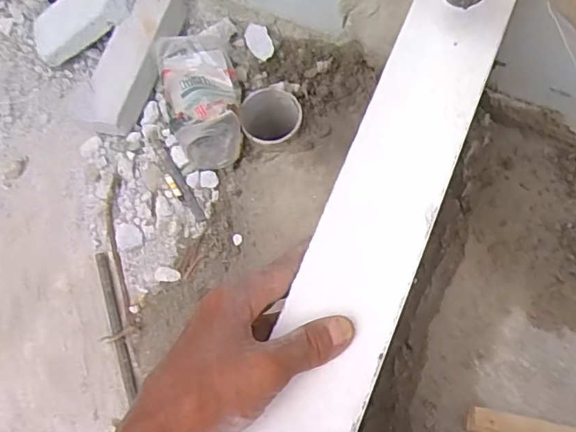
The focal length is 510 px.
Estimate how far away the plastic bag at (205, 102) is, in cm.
61.6
